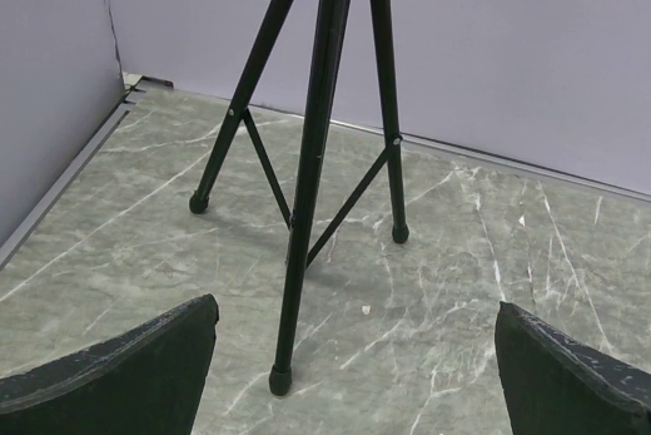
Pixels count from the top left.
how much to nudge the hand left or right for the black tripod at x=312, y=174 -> 3.6 centimeters to the left.
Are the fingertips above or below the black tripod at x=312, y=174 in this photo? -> Below.
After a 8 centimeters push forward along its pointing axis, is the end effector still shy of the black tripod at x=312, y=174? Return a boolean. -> True
